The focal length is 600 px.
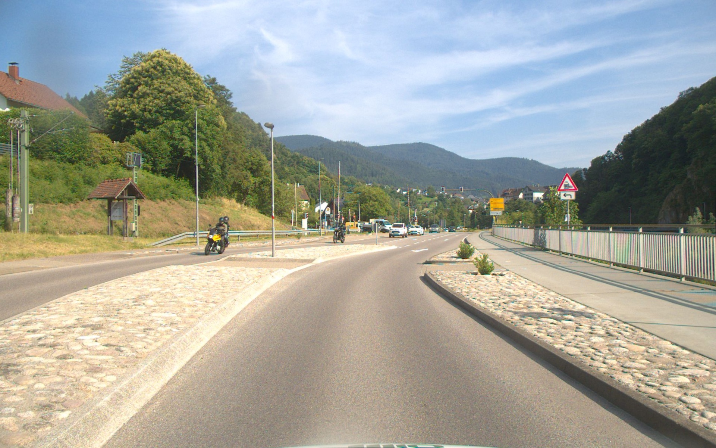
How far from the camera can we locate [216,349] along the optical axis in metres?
6.99

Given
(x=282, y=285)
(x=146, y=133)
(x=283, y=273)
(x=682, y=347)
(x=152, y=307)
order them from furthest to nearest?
(x=146, y=133)
(x=283, y=273)
(x=282, y=285)
(x=152, y=307)
(x=682, y=347)

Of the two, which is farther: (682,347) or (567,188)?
(567,188)

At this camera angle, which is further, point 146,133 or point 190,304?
point 146,133

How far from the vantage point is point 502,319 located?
8.92 metres

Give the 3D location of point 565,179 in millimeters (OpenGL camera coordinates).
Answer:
(9087, 1777, -27129)

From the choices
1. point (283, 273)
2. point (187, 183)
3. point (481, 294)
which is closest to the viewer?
point (481, 294)

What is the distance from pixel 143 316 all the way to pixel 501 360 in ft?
15.8

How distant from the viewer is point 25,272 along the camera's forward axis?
1916 centimetres

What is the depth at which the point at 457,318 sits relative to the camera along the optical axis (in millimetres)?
9827

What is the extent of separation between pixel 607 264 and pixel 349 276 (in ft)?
26.5

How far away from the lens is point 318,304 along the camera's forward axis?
11631 mm

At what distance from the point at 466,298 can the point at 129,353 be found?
726cm

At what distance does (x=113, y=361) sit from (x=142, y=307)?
12.5ft

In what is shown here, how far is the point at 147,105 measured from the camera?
6893cm

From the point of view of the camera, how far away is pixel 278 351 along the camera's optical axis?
702 cm

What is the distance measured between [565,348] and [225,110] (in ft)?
252

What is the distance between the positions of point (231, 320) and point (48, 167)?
160ft

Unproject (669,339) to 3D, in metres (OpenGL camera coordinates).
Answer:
(3.61, -1.34, -7.12)

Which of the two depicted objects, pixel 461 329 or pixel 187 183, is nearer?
pixel 461 329

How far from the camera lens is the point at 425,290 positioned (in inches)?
581

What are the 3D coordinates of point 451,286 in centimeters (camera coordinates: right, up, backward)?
(208, -151, -1433)

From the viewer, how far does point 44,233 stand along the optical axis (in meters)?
42.4
